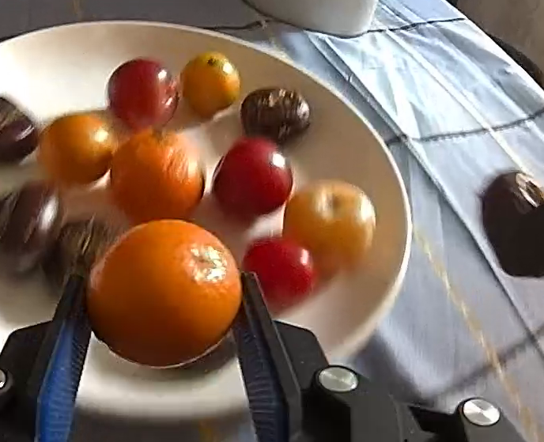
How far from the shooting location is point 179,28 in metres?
0.30

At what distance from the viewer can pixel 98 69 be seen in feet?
0.94

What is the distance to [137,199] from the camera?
0.667ft

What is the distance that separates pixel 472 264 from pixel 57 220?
231 mm

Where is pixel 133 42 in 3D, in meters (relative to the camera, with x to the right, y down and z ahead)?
(-0.089, -0.118, 0.297)

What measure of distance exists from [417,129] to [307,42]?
4.83 inches

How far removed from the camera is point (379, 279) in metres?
0.21

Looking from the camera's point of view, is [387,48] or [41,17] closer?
[41,17]

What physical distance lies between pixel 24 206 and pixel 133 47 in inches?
6.85

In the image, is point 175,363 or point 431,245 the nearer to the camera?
point 175,363

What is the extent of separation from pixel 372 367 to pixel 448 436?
139mm

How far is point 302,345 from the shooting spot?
0.10 m

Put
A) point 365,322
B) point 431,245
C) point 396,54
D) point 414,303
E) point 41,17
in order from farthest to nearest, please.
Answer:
point 396,54 → point 41,17 → point 431,245 → point 414,303 → point 365,322

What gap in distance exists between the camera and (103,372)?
0.527 feet

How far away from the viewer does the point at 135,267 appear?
0.10 meters

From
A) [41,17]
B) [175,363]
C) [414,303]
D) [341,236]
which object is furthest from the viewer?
[41,17]

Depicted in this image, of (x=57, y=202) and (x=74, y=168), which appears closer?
(x=57, y=202)

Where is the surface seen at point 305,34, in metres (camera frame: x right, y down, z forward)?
(0.034, -0.161, 0.406)

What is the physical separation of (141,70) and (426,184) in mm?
195

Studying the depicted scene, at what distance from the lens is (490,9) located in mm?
1393

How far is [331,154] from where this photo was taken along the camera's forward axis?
0.28 meters

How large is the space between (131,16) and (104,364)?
316 mm

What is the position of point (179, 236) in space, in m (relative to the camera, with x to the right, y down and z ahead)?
(-0.020, 0.004, 0.106)
